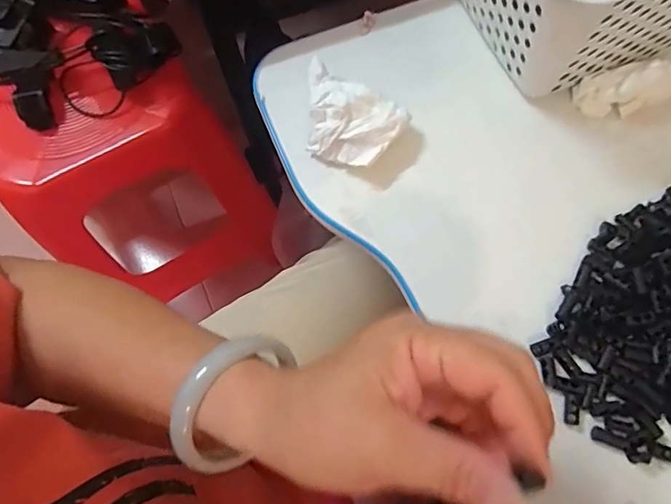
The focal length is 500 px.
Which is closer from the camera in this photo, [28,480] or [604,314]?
[28,480]

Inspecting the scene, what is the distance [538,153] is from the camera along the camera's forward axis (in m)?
0.374

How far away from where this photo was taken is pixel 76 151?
0.619 metres

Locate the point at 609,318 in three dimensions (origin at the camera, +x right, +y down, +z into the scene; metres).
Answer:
(0.179, 0.044, 0.317)

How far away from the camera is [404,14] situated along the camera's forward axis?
0.429m

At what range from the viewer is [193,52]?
125.8cm

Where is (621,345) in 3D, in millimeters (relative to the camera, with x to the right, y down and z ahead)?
(187, 61, 316)

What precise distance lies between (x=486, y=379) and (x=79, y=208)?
1.993 feet

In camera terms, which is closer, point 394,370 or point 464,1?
point 394,370

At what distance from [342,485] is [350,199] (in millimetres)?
222

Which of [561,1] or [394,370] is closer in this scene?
[394,370]

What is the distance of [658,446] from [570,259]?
0.127m

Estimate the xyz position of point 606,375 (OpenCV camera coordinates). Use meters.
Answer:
(0.174, 0.079, 0.310)

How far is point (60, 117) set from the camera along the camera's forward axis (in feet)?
2.041

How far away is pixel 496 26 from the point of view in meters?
0.375

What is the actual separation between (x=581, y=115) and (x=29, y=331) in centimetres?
40.5

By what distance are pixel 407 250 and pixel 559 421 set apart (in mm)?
147

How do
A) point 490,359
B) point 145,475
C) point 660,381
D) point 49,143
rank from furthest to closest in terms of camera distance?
1. point 49,143
2. point 660,381
3. point 145,475
4. point 490,359

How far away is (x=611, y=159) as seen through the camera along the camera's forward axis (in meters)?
0.370

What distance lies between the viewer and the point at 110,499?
0.248 meters

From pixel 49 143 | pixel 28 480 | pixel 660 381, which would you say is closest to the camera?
pixel 28 480

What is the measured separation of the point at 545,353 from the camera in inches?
12.50
